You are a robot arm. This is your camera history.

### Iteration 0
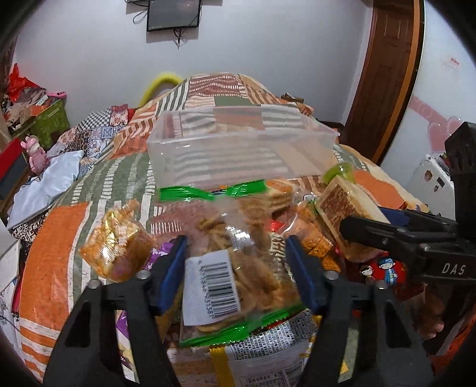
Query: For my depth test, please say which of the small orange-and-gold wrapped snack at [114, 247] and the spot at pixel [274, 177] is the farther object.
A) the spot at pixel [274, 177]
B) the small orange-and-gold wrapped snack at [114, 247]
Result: A) the spot at pixel [274, 177]
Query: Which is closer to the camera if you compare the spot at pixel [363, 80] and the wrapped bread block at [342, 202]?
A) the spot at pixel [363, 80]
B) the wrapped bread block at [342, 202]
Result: B) the wrapped bread block at [342, 202]
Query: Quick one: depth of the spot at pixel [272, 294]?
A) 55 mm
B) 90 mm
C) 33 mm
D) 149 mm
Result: B) 90 mm

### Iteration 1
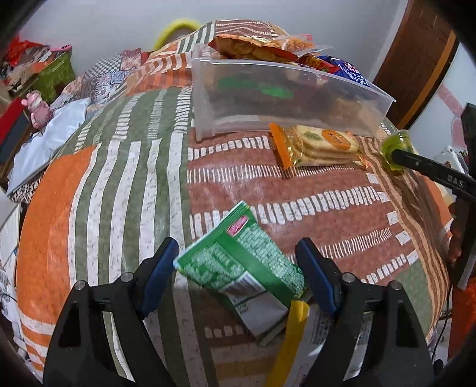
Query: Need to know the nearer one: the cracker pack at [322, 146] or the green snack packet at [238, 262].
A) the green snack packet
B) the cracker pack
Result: A) the green snack packet
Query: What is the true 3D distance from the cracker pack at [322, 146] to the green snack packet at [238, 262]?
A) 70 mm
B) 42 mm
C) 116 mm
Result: C) 116 mm
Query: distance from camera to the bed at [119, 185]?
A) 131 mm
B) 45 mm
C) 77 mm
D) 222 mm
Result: A) 131 mm
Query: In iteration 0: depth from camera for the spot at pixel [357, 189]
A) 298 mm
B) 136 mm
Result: B) 136 mm
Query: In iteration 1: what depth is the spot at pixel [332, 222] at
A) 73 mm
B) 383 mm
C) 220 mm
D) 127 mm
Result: D) 127 mm
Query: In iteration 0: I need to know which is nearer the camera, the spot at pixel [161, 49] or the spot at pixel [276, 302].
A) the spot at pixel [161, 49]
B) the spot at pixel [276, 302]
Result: B) the spot at pixel [276, 302]
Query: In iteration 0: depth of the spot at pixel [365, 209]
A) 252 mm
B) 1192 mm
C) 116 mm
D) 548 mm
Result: C) 116 mm
